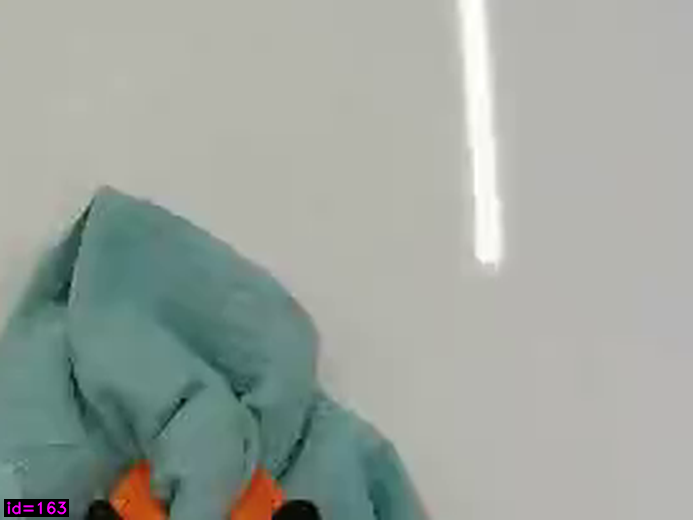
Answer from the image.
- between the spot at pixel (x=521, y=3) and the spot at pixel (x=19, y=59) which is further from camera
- the spot at pixel (x=521, y=3)
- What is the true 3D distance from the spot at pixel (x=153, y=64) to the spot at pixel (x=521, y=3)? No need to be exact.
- 184 millimetres
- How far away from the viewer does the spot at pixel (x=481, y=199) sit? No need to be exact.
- 292 millimetres
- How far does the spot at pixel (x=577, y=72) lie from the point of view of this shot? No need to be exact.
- 340 millimetres
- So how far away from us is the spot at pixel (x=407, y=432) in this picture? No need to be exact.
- 233 millimetres
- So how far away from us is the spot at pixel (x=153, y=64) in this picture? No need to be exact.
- 286 millimetres
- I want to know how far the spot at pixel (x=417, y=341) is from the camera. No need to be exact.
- 252 millimetres
